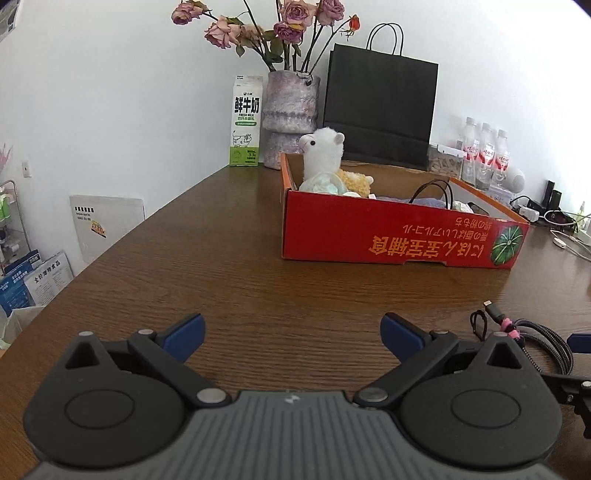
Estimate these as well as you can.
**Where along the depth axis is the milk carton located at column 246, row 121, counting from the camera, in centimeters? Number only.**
60.8

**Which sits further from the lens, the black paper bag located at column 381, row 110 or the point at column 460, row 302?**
black paper bag located at column 381, row 110

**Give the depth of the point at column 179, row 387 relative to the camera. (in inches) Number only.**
2.4

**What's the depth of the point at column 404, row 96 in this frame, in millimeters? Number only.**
526

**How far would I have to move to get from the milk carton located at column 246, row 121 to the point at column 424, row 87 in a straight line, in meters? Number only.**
0.428

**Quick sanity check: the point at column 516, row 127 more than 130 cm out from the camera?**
no

